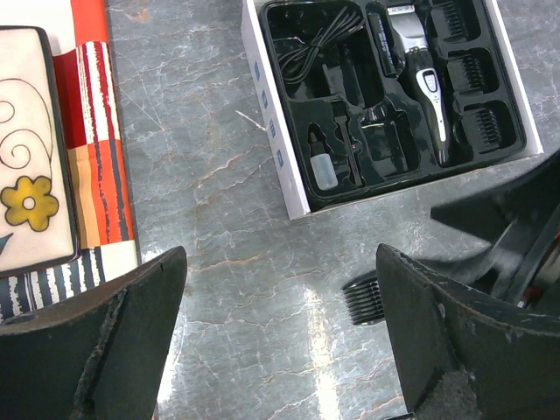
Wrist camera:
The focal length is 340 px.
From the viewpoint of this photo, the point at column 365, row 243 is 36.7 centimetres away.
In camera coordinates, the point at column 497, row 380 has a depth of 6.5 centimetres.
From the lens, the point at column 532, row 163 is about 42.9 centimetres away.
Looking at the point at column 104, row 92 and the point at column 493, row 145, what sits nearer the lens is the point at column 104, row 92.
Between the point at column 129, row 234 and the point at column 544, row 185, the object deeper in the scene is the point at column 129, row 234.
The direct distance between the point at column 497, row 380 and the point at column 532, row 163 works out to 46.4 centimetres.
